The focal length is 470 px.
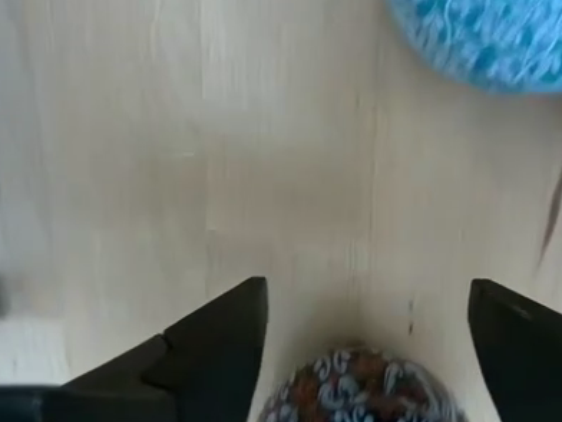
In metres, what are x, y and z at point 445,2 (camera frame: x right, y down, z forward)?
(0.028, -0.036, 0.077)

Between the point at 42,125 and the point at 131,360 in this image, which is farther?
the point at 42,125

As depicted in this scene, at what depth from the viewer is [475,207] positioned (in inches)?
4.84

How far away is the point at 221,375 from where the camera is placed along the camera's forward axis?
0.245ft

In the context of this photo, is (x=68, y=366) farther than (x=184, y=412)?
Yes

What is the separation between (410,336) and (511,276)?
3.4cm

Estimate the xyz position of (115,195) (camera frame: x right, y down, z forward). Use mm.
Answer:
(-46, -4, 135)

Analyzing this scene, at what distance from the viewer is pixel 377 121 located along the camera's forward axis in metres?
0.121

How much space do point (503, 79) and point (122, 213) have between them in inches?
4.10

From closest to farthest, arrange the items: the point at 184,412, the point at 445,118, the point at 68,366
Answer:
the point at 184,412, the point at 445,118, the point at 68,366

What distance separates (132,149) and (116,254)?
3.1 centimetres

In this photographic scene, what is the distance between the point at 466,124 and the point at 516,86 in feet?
0.118

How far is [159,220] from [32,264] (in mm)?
42

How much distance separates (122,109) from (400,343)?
0.337 ft

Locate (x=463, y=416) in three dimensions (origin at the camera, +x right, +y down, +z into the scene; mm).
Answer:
(46, 51, 111)

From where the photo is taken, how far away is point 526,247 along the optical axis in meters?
0.124

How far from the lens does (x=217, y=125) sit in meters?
0.127

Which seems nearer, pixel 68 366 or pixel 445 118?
pixel 445 118

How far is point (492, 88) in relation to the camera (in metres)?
0.087

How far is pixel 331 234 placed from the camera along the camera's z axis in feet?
0.426

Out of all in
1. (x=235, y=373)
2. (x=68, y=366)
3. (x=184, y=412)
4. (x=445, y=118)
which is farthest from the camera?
(x=68, y=366)

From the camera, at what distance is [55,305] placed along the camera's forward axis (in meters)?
0.145

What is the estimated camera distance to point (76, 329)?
5.76 inches
